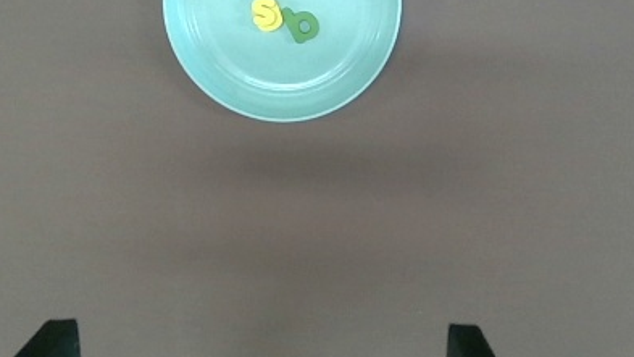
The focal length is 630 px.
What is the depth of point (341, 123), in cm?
57.1
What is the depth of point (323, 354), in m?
0.636
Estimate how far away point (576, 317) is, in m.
0.620
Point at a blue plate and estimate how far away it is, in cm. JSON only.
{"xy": [283, 4], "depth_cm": 54.0}
